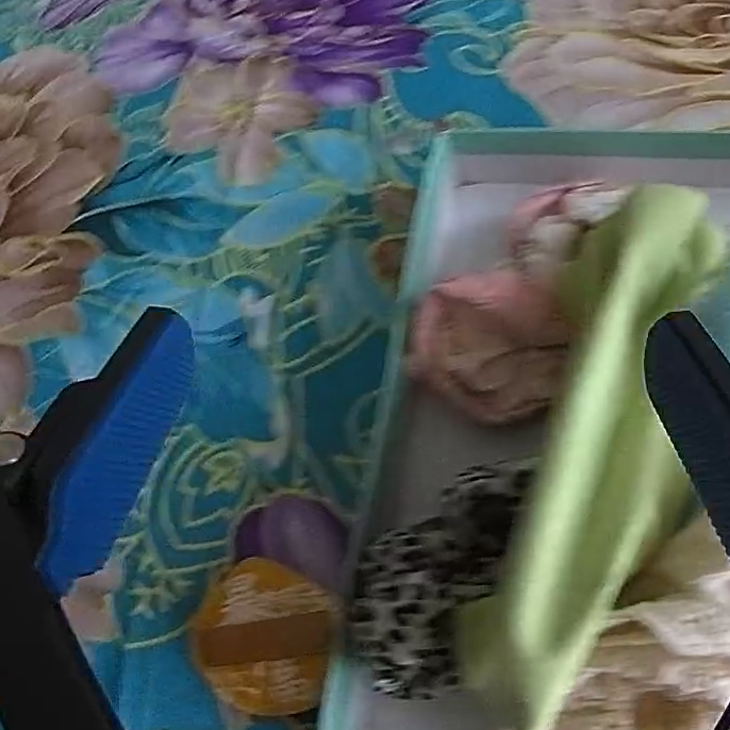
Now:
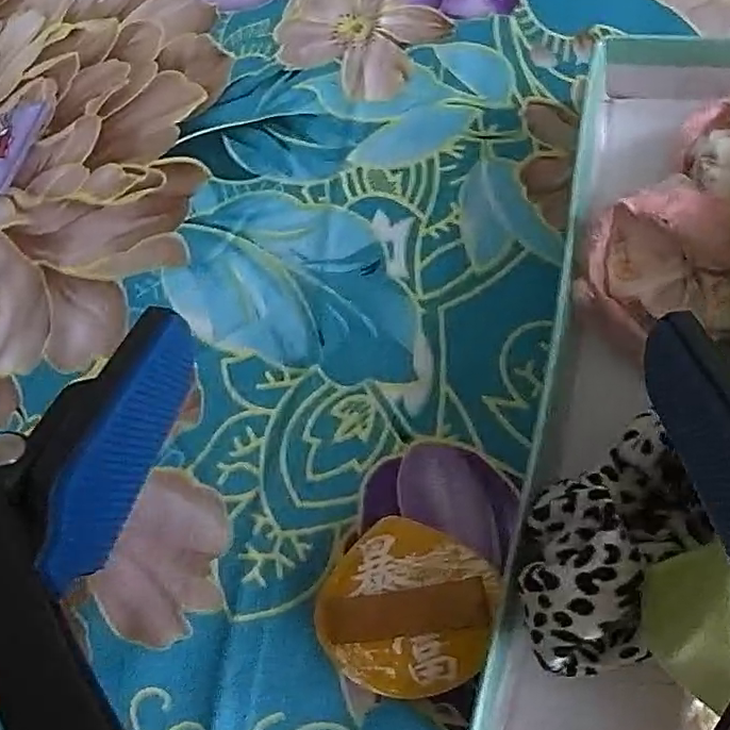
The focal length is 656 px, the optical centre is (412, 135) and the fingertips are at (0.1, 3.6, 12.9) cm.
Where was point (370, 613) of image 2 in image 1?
[236, 640]
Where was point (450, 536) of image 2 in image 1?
[304, 575]
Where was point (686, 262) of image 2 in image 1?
[510, 338]
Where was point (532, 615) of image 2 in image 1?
[357, 643]
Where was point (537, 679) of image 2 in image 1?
[378, 700]
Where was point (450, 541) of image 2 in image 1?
[303, 579]
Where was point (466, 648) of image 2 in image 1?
[316, 671]
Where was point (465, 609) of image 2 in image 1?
[315, 638]
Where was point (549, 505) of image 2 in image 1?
[373, 550]
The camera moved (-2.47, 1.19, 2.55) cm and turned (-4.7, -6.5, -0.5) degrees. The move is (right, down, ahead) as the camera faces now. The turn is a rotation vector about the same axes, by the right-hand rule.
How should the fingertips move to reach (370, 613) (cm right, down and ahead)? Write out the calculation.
In image 1: (236, 640)
Lens distortion: too large to triangulate
Depth by eye ≈ 13.7 cm
Right of the camera ≈ -1.1 cm
Down from the camera ≈ 12.4 cm
From the fingertips = (right, down, depth) - fingertips = (-1.1, 12.4, 13.7) - (0.1, 3.6, 12.9) = (-1.2, 8.8, 0.8) cm
Between the fingers? no
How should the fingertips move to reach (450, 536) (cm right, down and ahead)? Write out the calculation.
In image 1: (304, 575)
Lens distortion: too large to triangulate
Depth by eye ≈ 14.9 cm
Right of the camera ≈ 1.0 cm
Down from the camera ≈ 10.5 cm
From the fingertips = (right, down, depth) - fingertips = (1.0, 10.5, 14.9) - (0.1, 3.6, 12.9) = (0.9, 6.9, 2.0) cm
Between the fingers? no
